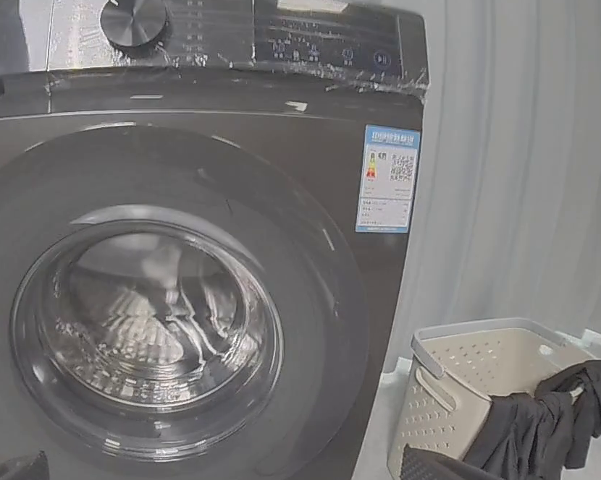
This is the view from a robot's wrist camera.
How far does the point at (x=274, y=348) lie from the point of view of this shot? Tell me briefly.
40.1 centimetres, roughly.
From this vantage point, how far off is the point at (x=258, y=358)? Tell me briefly.
It's about 41.3 centimetres away.
From where this photo was taken, how far away is the point at (x=395, y=147)? Tell me briefly.
About 39.6 centimetres.
I want the depth gap: how far behind the point at (x=303, y=385) is the point at (x=497, y=221)? Tell me briefly.
Just about 78.8 centimetres.
Answer this for the image: the point at (x=34, y=417) closer to the camera than the point at (x=520, y=26)?
Yes.
